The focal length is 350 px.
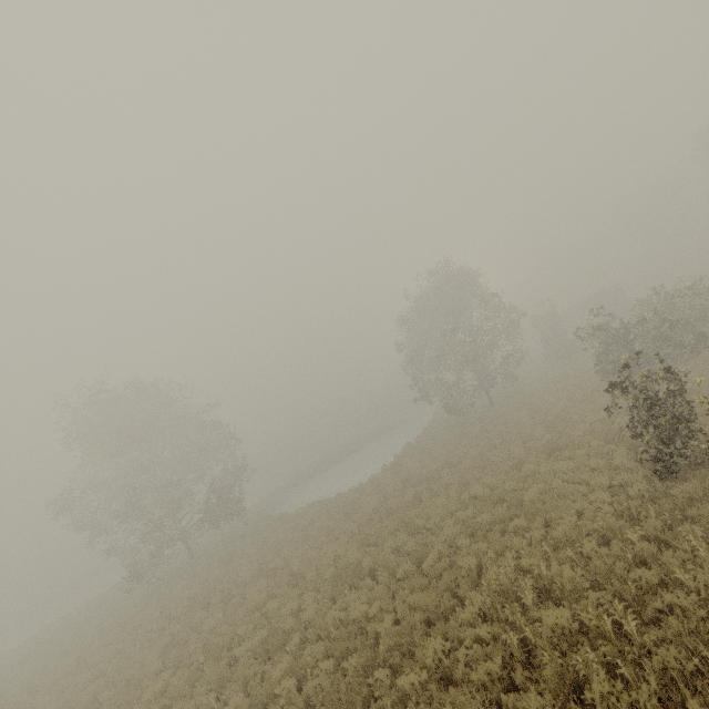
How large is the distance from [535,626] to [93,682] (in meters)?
20.1

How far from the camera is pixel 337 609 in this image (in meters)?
11.2

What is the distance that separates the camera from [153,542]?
1033 inches

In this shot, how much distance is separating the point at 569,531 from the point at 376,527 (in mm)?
10258

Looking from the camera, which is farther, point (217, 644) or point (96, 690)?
point (96, 690)

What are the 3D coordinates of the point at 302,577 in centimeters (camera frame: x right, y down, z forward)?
(-229, 994, 1579)

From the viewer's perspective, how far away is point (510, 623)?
7.51 meters

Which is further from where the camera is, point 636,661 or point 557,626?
point 557,626

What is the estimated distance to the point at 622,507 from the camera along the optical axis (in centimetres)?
922

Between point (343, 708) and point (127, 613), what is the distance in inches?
977

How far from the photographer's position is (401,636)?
8625mm

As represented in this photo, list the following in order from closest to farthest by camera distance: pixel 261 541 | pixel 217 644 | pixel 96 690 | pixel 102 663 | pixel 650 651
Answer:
pixel 650 651
pixel 217 644
pixel 96 690
pixel 102 663
pixel 261 541

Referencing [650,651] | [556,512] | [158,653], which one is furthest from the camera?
[158,653]

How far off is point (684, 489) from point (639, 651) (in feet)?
15.5

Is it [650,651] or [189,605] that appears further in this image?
[189,605]

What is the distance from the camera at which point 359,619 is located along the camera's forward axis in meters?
10.6

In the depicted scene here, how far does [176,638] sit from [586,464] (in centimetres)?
1898

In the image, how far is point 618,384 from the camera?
11.0 metres

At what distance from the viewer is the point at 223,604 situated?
55.7 ft

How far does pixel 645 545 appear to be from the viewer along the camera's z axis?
7746 mm

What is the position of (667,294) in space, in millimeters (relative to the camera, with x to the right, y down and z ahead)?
(19808, -3821, 22438)
